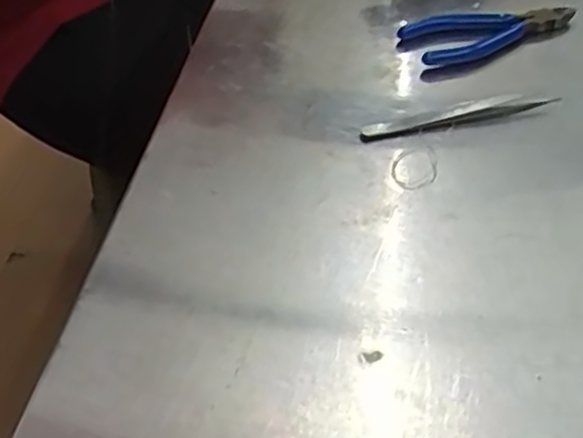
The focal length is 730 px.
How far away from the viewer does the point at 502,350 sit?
1.070ft

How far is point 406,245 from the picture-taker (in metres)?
0.373

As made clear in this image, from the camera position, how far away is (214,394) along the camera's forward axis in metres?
0.314

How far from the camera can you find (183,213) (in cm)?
39.5

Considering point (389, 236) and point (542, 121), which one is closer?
point (389, 236)

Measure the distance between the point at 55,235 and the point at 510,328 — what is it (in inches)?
46.98

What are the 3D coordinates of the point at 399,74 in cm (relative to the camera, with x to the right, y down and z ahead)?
(7.1, -9.5, 47.8)

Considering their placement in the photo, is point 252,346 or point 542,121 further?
point 542,121

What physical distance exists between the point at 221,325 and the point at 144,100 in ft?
1.524

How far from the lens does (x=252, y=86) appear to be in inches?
18.60

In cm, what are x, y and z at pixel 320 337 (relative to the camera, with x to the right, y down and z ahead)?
(1.3, 5.4, 33.5)

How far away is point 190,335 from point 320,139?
6.13 inches

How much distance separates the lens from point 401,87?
1.555ft

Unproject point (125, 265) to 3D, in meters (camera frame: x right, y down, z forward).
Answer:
(-0.083, 0.023, 0.366)

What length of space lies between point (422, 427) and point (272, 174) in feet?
0.568

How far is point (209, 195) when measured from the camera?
40.4 cm

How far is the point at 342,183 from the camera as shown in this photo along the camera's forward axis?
407 millimetres

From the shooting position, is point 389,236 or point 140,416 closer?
point 140,416

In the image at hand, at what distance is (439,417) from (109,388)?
0.143 meters

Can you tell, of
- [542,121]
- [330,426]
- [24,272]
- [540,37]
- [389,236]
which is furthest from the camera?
[24,272]

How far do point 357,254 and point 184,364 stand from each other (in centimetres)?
10.4

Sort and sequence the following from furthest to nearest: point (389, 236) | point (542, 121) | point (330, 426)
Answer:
point (542, 121) > point (389, 236) > point (330, 426)

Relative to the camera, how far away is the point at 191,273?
0.364m
